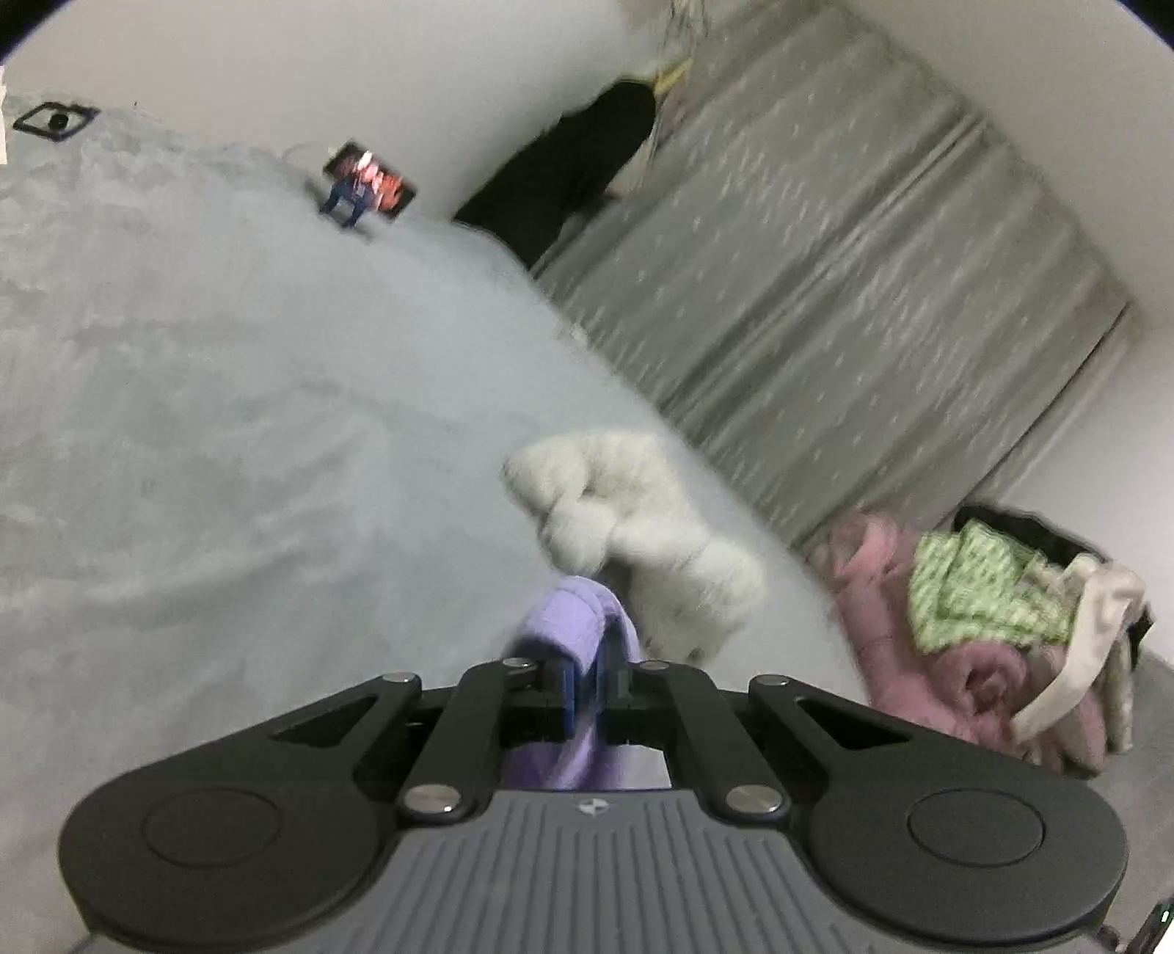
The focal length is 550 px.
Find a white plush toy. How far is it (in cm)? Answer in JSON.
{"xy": [605, 494], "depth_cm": 54.1}
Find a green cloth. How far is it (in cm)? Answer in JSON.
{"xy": [976, 584], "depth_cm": 98.6}
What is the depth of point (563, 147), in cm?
195.7
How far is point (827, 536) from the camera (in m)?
2.308
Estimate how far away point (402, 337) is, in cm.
56.2
